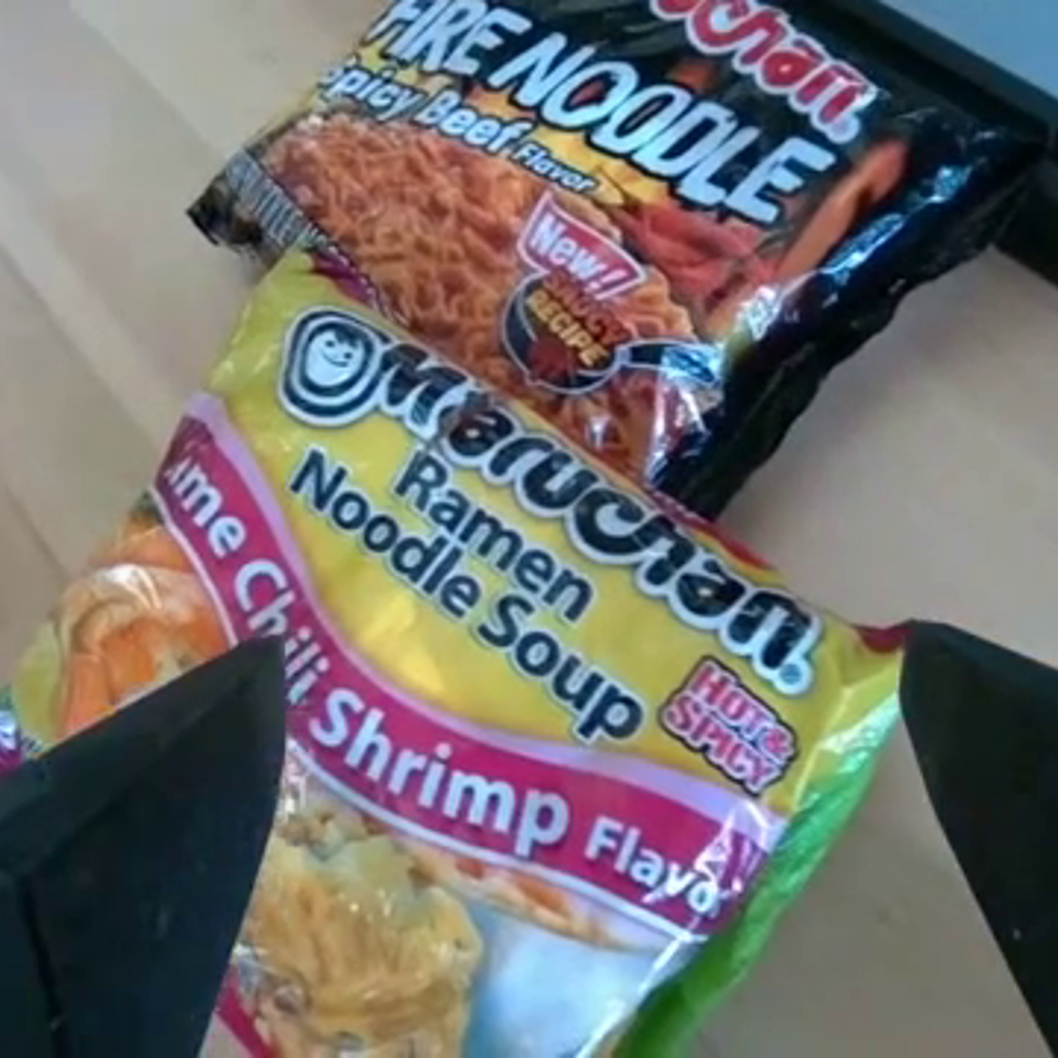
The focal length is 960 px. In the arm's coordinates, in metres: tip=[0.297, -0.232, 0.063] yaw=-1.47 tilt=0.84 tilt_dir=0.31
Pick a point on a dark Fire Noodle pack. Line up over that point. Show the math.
Dark Fire Noodle pack: at (630, 177)
Spot straight below the gripper: (616, 746)
Error right in the image ≈ 0.008 m
Error up in the image ≈ 0.107 m
Image right, in the arm's axes = (cos(yaw), sin(yaw)) = (cos(-1.47), sin(-1.47)) = (0.101, -0.995)
Image up, in the arm's axes = (-sin(yaw), cos(yaw)) = (0.995, 0.101)
Move = error right * image right + error up * image up = 0.008 * (0.101, -0.995) + 0.107 * (0.995, 0.101) = (0.107, 0.003) m
Target = tip + move = (0.297, -0.232) + (0.107, 0.003) = (0.404, -0.229) m
Distance to move = sqrt(0.107^2 + 0.003^2) = 0.107 m
Lined up already (within 0.02 m)? 0.107 >= 0.02, so no
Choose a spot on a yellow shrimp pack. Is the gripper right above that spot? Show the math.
Yellow shrimp pack: at (471, 747)
Spot straight below the gripper: (616, 746)
Error right in the image ≈ -0.022 m
Error up in the image ≈ 0.001 m
Image right, in the arm's axes = (cos(yaw), sin(yaw)) = (cos(-1.47), sin(-1.47)) = (0.101, -0.995)
Image up, in the arm's axes = (-sin(yaw), cos(yaw)) = (0.995, 0.101)
Move = error right * image right + error up * image up = -0.022 * (0.101, -0.995) + 0.001 * (0.995, 0.101) = (-0.001, 0.022) m
Target = tip + move = (0.297, -0.232) + (-0.001, 0.022) = (0.296, -0.210) m
Distance to move = sqrt((-0.001)^2 + 0.022^2) = 0.022 m
Lined up (within 0.02 m)? 0.022 >= 0.02, so no
